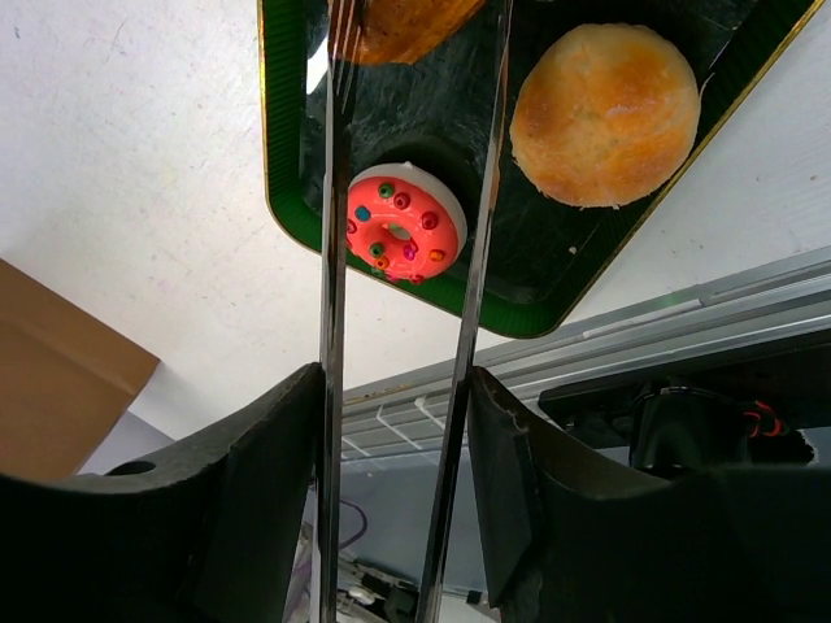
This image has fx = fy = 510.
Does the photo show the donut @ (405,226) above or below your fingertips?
Above.
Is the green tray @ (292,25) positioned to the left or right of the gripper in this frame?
Left.
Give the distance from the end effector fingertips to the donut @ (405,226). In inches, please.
Roughly 4.8 in.
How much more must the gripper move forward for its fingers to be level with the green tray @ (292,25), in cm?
Roughly 15.9 cm.
